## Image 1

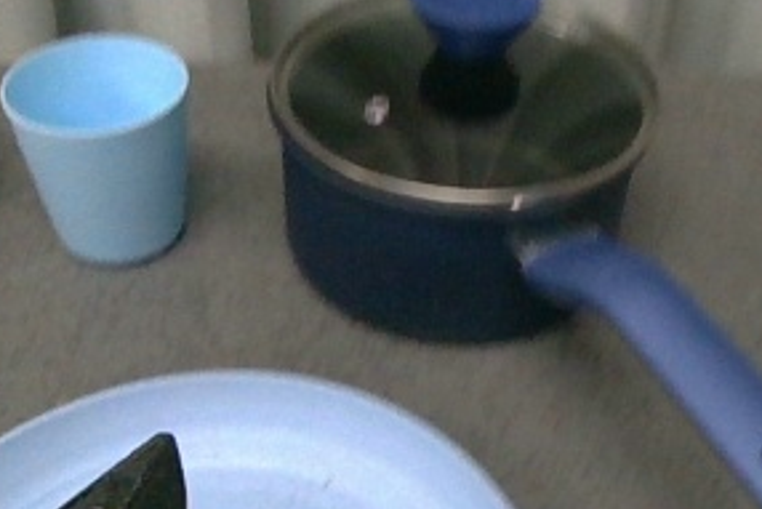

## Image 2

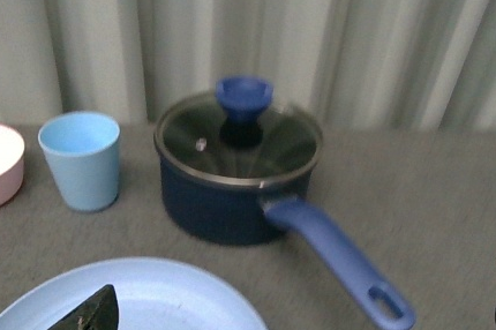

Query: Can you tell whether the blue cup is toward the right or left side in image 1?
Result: Left.
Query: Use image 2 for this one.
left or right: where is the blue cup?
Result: Left.
